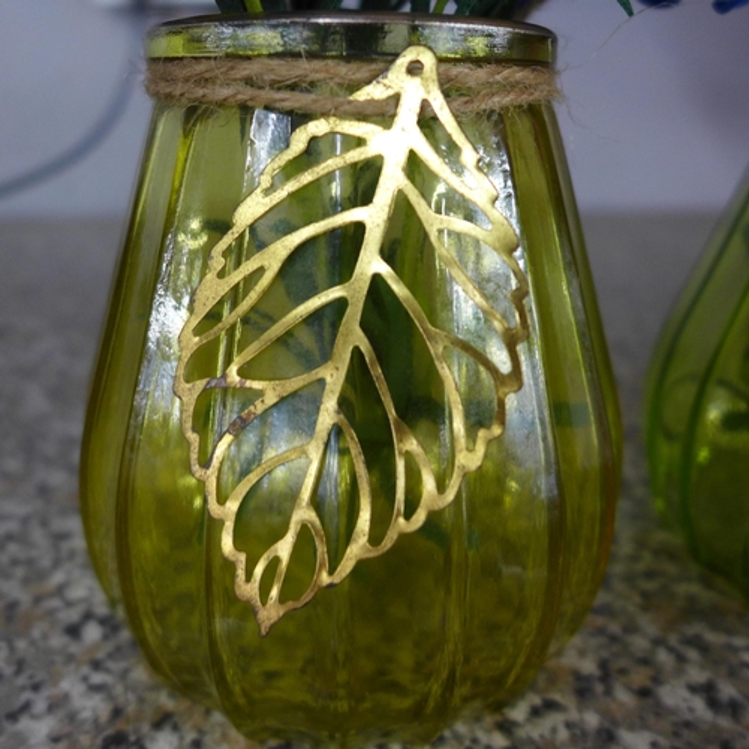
Can I get the width of the gold metal leaf ornament? Use cm. ~4.7 centimeters
Tell me how far into the scene the jute string sits, measured from the camera. Use cm. ~19.7 centimeters
real length of the gold metal leaf ornament? Use cm. ~8.5 centimeters
What is the direct line distance between the gold metal leaf ornament at [349, 339] and the glass vase rim at [349, 38]? Use cm. ~4.1 centimeters
How long does the jute string measure from end to end? Use cm. ~5.7 centimeters
